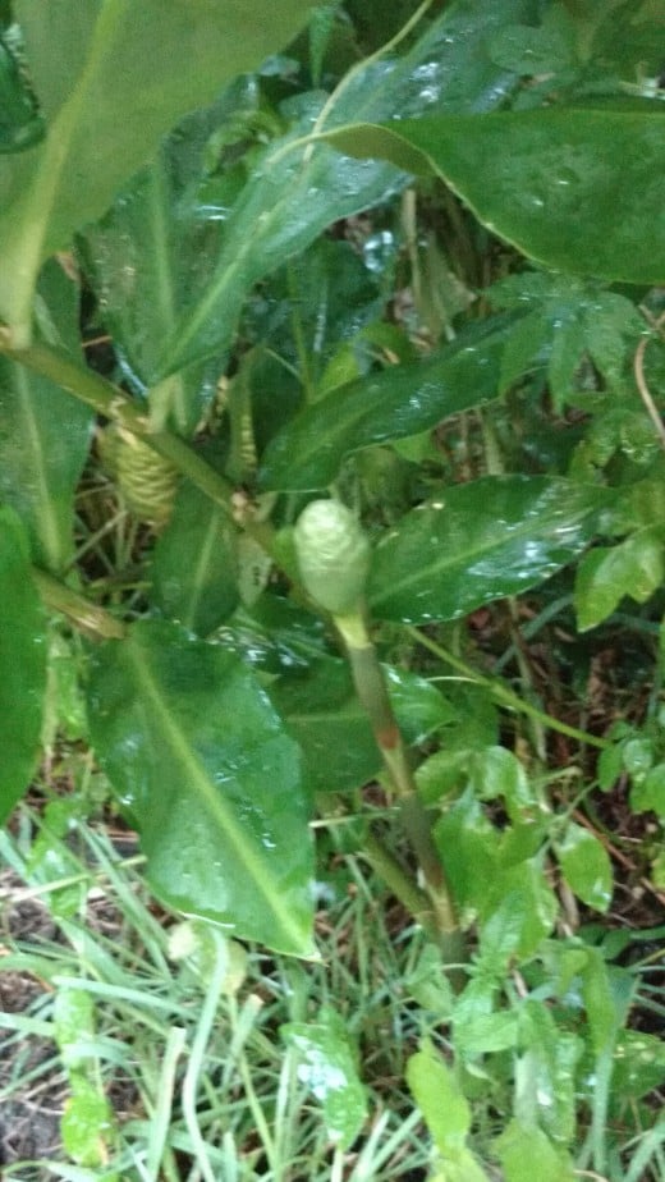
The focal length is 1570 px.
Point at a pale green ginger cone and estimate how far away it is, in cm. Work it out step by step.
Pixel: (333, 557)
Edge pixels: (321, 500), (344, 615)
Apparent span = √((344 - 321)² + (615 - 500)²) = 117 px
Physical span ≈ 6.7 cm
Depth = focal length · physical span / apparent span = 1570 · 6.7 / 117 = 89.9 cm
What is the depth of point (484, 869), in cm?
124.6
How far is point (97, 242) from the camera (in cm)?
125.6
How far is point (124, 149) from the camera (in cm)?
106.3
